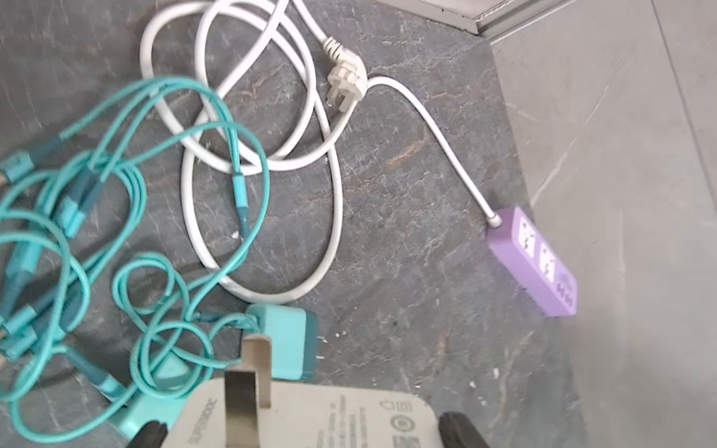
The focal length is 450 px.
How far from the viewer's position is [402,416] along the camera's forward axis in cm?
9.4

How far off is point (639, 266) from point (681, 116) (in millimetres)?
181

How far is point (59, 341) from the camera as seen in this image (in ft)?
0.68

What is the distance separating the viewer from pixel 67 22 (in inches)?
9.42

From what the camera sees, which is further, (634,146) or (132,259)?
(634,146)

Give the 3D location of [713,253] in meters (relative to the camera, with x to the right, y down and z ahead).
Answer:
(0.410, 0.029, 0.585)

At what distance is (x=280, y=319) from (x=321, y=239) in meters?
0.09

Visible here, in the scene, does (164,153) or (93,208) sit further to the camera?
(164,153)

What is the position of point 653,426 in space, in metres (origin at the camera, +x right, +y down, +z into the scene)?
(0.373, 0.241, 0.651)

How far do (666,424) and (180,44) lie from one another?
709 millimetres

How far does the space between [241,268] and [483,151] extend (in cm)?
38.0

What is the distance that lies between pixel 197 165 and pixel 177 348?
0.11 meters

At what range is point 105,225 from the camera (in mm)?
240

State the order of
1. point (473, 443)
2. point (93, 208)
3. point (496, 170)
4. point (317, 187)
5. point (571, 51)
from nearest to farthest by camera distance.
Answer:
1. point (473, 443)
2. point (93, 208)
3. point (317, 187)
4. point (496, 170)
5. point (571, 51)

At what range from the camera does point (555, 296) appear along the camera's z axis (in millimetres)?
583

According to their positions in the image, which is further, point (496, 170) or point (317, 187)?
point (496, 170)

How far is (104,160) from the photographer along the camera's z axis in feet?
0.76

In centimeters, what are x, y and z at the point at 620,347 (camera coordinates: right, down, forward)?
(34.3, 15.0, 66.1)

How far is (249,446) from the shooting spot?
0.268ft

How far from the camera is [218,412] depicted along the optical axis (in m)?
0.09

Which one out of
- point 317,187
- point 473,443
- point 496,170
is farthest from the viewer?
point 496,170

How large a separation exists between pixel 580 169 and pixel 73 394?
64.7 cm

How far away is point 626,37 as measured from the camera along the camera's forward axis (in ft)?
1.98
